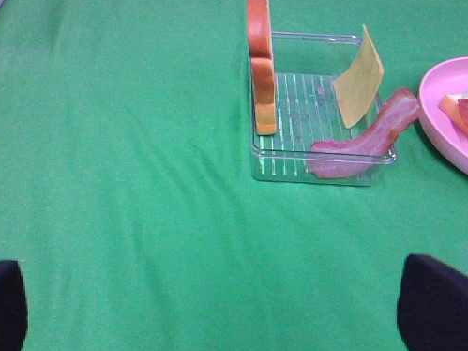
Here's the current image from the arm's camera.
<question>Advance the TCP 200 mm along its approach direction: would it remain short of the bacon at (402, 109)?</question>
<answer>yes</answer>
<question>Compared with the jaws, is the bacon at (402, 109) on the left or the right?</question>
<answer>right</answer>
